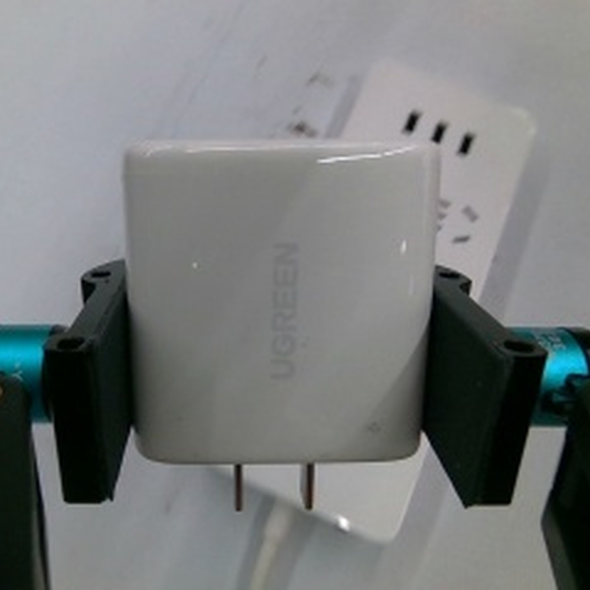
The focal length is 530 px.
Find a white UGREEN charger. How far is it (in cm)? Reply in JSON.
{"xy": [281, 227], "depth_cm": 8.7}
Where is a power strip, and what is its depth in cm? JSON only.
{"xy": [414, 106], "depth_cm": 26.1}
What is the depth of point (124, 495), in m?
0.239
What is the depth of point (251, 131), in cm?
28.9
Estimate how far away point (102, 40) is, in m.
0.304
